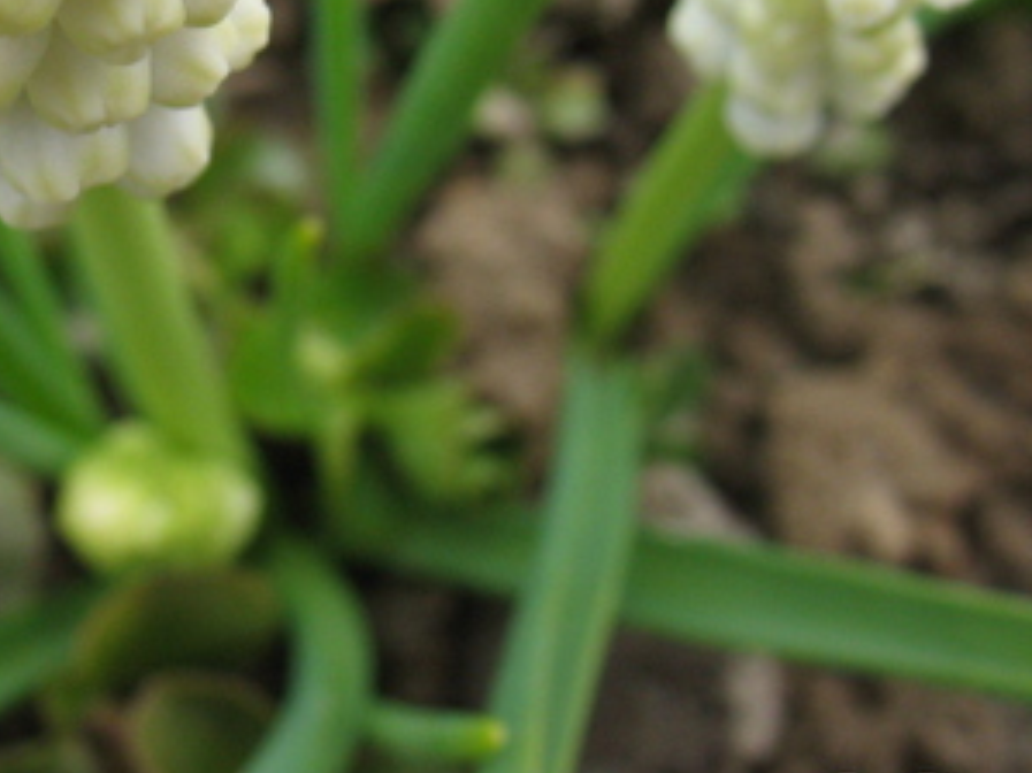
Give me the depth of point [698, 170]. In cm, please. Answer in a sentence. The z-distance from the camera to point [698, 170] is 18.6 centimetres.
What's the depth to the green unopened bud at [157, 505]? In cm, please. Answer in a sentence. The green unopened bud at [157, 505] is at a depth of 17.9 centimetres.
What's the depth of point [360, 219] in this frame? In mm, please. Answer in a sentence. Point [360, 219] has a depth from the camera of 190 millimetres.
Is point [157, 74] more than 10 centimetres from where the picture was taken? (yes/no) Yes
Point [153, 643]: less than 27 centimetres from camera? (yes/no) Yes
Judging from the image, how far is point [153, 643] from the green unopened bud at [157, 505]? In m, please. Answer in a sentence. The green unopened bud at [157, 505] lies at a distance from point [153, 643] of about 0.014 metres.
